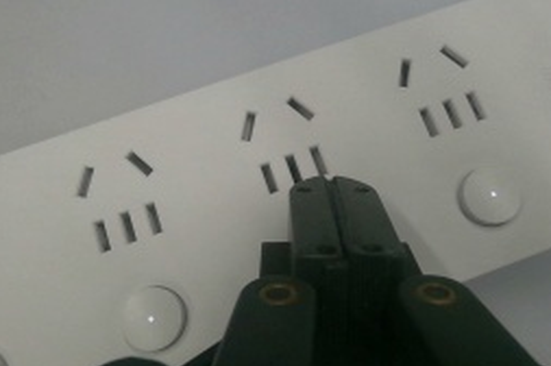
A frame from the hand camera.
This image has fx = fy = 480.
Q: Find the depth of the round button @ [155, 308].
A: 11 cm
